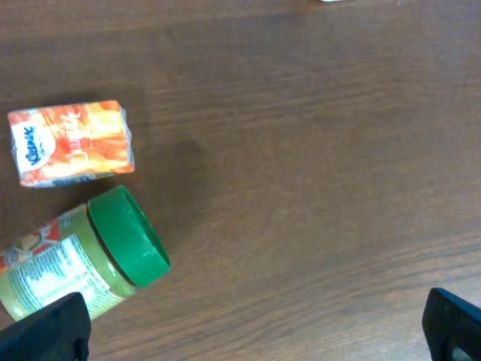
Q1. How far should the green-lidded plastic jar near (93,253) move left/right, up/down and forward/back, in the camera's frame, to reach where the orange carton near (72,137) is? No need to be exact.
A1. left 38mm / up 72mm / forward 48mm

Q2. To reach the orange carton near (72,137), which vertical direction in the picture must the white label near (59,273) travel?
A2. up

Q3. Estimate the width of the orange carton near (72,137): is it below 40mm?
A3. no

